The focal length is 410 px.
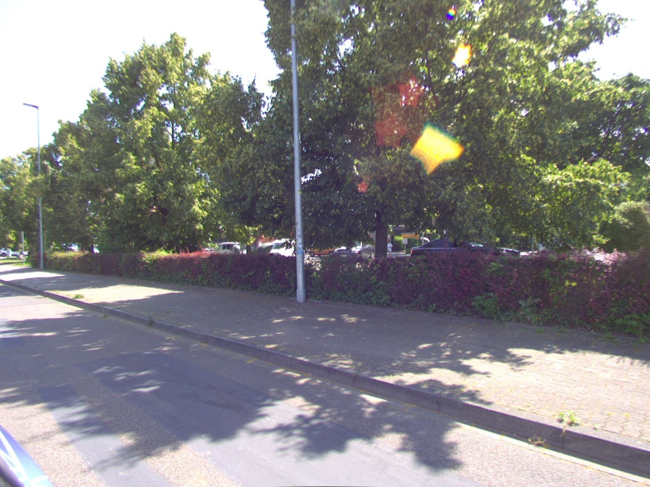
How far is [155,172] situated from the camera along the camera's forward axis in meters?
17.8

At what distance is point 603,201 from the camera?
827 centimetres

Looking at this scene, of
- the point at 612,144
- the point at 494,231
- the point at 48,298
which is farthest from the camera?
the point at 612,144

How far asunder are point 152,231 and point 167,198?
1565 millimetres

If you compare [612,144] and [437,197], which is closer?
[437,197]

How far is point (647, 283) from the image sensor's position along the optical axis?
520 cm

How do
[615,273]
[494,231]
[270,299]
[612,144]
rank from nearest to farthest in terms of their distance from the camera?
[615,273]
[494,231]
[270,299]
[612,144]

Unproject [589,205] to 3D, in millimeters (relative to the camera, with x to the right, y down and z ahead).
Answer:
(5535, -778, 8441)

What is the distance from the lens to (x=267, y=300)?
9.62m

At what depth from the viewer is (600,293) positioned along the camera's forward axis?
558cm

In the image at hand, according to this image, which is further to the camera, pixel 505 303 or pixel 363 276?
pixel 363 276

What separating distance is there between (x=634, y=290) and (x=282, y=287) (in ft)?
22.2

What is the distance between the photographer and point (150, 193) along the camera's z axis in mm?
18144

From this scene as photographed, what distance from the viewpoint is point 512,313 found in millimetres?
6368

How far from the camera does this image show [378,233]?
10984 mm

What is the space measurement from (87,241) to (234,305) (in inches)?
907

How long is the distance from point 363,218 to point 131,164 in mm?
10415

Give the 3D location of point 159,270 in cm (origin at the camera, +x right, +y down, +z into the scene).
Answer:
(-582, 94, 1432)

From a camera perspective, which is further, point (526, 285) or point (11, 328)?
point (11, 328)

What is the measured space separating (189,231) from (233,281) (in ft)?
22.5

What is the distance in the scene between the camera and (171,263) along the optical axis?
44.6 ft

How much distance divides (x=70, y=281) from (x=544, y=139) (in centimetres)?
1804

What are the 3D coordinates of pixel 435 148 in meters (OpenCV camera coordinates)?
(2.01, -1.68, 7.35)
